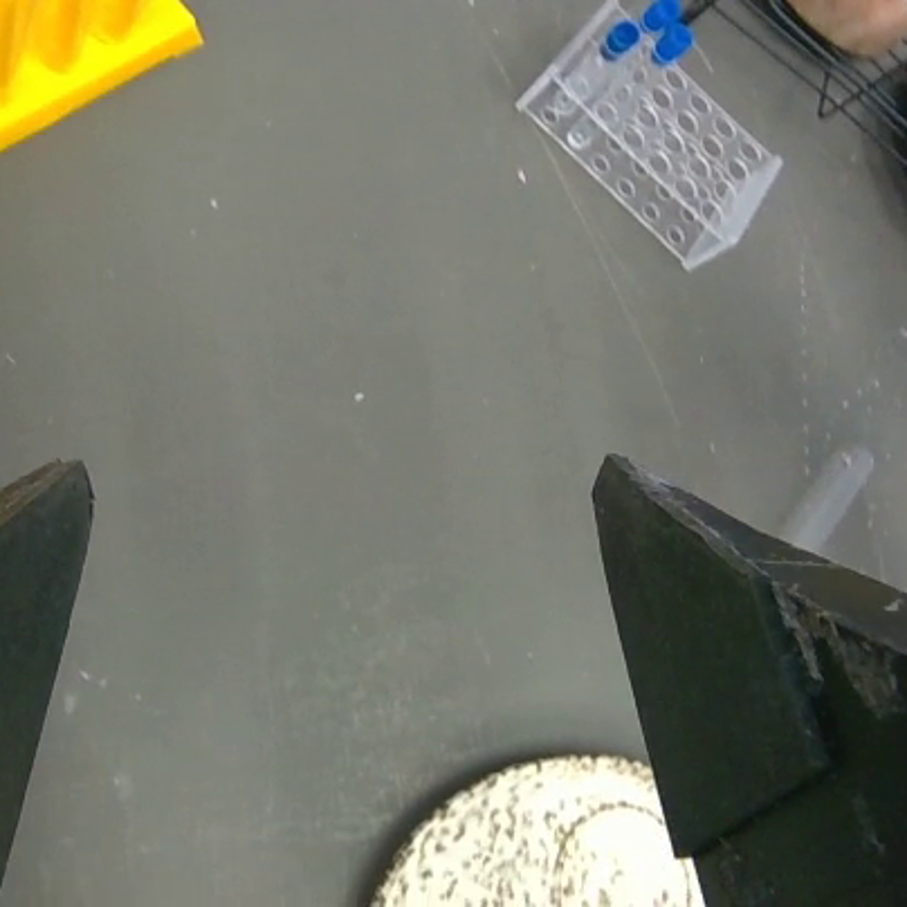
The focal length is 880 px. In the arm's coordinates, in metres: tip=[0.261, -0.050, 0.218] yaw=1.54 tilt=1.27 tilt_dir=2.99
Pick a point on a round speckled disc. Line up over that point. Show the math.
Round speckled disc: pixel (562, 829)
Going straight down, the gripper lands at: (151, 610)
Error right in the image ≈ 0.171 m
Error up in the image ≈ -0.080 m
Image right, in the arm's axes = (cos(yaw), sin(yaw)) = (cos(1.54), sin(1.54)) = (0.031, 1.000)
Image up, in the arm's axes = (-sin(yaw), cos(yaw)) = (-1.000, 0.031)
Move = error right × image right + error up × image up = 0.171 × (0.031, 1.000) + (-0.080) × (-1.000, 0.031) = (0.085, 0.169) m
Goal = tip + move = (0.261, -0.050) + (0.085, 0.169) = (0.346, 0.119) m
Length of the move = √(0.085² + 0.169²) = 0.189 m
Lined up before the move (within 0.02 m)? 0.189 ≥ 0.02, so no
